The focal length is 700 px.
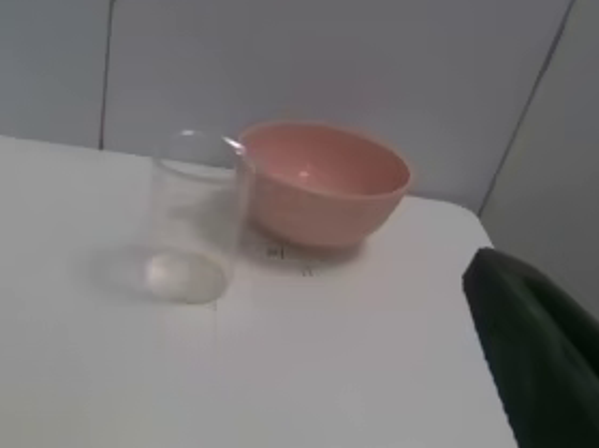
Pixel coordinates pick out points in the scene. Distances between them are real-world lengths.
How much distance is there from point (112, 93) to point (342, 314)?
32.0 cm

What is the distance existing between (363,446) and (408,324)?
0.470 ft

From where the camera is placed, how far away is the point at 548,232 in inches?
31.93

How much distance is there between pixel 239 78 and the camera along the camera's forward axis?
2.253 ft

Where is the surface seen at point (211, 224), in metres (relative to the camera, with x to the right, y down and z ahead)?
(-0.064, 0.000, 0.500)

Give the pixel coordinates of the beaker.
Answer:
(196, 217)

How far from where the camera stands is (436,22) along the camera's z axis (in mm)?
682

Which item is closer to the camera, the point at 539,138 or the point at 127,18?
the point at 127,18

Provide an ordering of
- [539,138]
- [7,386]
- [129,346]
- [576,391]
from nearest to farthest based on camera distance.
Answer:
1. [576,391]
2. [7,386]
3. [129,346]
4. [539,138]

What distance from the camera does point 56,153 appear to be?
67.7 centimetres

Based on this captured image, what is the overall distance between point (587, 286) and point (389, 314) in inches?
14.90

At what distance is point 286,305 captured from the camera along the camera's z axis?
0.54m

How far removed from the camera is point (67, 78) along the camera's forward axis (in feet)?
2.19

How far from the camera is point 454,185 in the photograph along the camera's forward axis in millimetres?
770

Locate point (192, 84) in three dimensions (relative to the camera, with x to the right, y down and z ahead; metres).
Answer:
(-0.105, -0.135, 0.685)

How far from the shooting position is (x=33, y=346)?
435mm

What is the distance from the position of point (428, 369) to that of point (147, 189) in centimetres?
30.2

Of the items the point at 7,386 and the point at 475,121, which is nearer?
the point at 7,386
